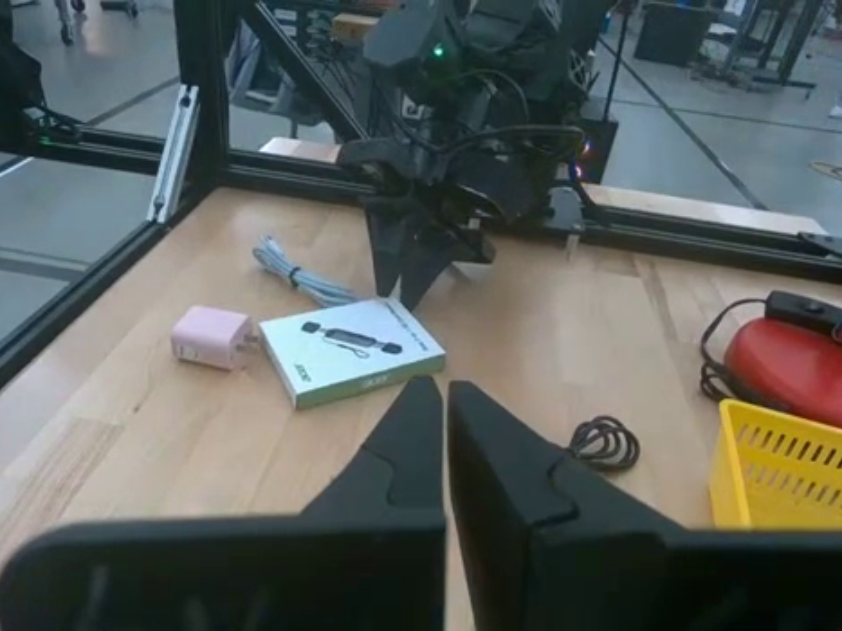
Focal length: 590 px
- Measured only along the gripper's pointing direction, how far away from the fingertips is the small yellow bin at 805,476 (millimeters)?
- Around 206 mm forward.
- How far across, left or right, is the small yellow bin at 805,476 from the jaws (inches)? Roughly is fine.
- Approximately 9 in to the right.
